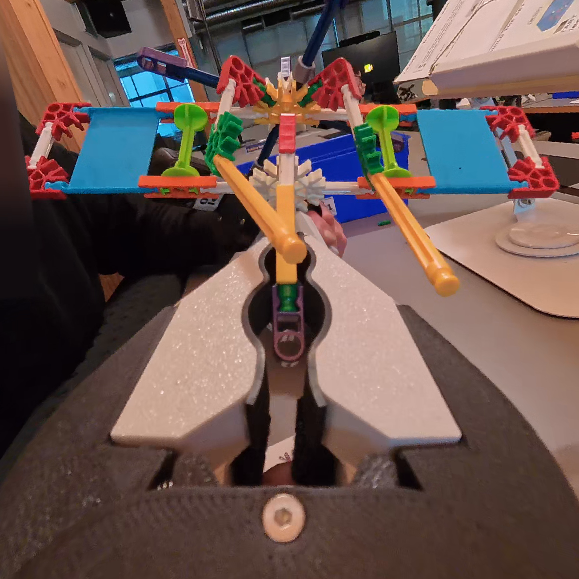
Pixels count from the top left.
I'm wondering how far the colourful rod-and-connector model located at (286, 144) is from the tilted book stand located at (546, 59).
Approximately 20.2 centimeters
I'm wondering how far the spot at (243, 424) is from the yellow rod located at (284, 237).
Approximately 6.0 centimeters
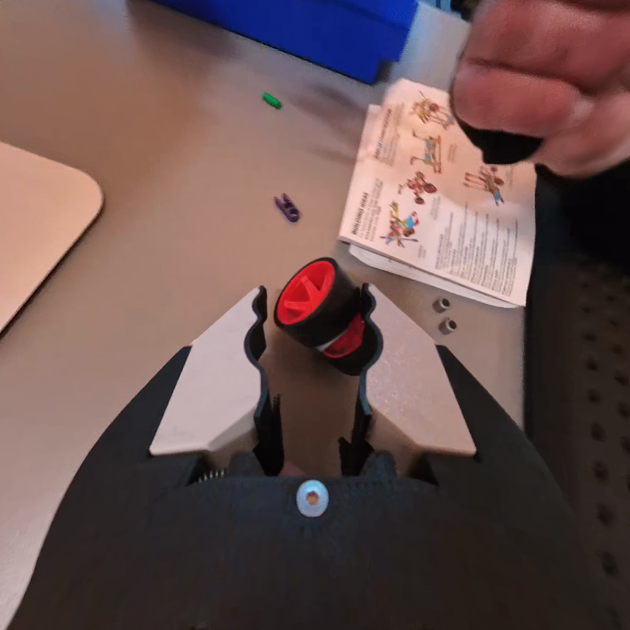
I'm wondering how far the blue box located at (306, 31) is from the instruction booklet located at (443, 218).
Approximately 22.6 centimeters
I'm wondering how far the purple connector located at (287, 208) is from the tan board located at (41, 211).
Approximately 15.6 centimeters
